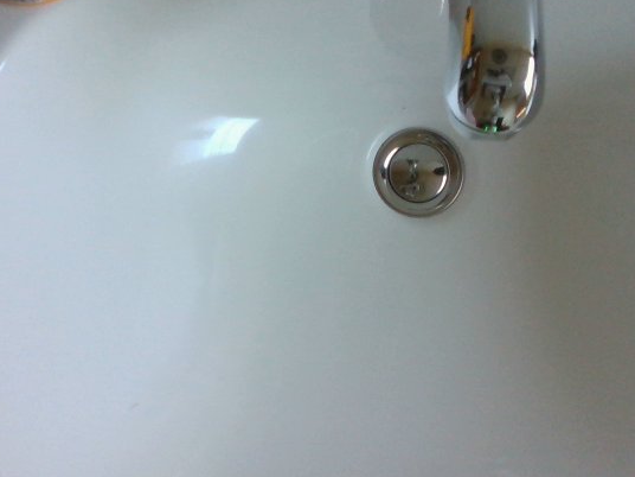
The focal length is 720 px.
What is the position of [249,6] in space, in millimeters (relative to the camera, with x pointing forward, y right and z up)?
(295, -28, 96)

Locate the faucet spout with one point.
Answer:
(496, 64)

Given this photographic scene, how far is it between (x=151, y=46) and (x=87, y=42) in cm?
2.6

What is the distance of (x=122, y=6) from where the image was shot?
0.294 meters

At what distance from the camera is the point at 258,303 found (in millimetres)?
311

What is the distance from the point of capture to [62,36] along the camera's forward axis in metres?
0.294

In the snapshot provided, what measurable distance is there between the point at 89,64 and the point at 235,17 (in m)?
0.063

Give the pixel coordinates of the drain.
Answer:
[418, 172]

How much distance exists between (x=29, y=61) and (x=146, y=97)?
0.050 m

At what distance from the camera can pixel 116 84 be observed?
29.4cm

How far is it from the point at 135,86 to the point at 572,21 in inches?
7.16

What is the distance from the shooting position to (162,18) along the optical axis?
0.967ft

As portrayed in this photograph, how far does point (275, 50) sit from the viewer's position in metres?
0.295

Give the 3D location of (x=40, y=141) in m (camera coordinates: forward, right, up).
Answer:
(0.295, -0.114, 0.040)

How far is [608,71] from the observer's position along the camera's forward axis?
30.0 centimetres

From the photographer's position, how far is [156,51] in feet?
0.967
